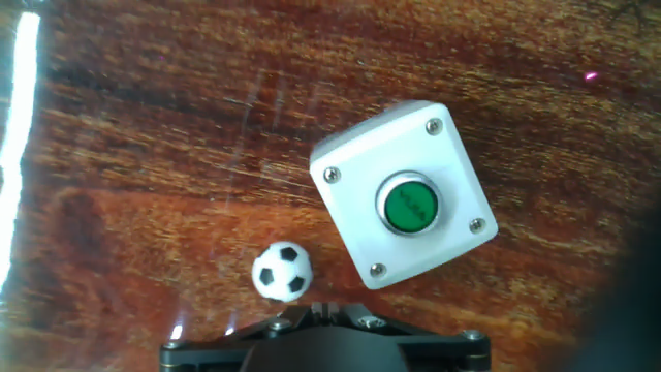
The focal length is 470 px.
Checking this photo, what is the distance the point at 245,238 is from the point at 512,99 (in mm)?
187

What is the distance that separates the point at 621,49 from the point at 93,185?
33.0 centimetres

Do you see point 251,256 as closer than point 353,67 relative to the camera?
No

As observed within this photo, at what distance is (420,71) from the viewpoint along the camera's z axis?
0.28 metres

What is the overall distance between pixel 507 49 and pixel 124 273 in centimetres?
27.4

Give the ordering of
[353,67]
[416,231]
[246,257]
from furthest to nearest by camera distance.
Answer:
[246,257] > [353,67] > [416,231]

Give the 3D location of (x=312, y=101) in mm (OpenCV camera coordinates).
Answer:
(-13, -48, 282)

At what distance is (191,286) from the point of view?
0.30 metres

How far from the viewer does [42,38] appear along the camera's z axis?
0.27 m

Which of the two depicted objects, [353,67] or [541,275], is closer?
[353,67]

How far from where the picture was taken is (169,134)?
11.13 inches

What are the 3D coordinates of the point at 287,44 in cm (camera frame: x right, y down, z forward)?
(-2.7, -8.0, 27.5)

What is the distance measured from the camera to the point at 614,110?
28.8cm

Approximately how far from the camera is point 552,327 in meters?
0.31

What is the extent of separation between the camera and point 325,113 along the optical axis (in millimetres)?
283

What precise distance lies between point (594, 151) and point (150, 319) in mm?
302

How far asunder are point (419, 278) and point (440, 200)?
0.11 metres

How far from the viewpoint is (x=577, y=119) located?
0.947 ft

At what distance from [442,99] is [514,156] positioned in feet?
0.19

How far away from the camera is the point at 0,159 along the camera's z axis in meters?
0.28

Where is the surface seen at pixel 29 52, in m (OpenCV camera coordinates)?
(-0.176, -0.075, 0.271)

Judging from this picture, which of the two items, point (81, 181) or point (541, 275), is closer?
point (81, 181)

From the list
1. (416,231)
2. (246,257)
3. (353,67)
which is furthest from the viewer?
(246,257)
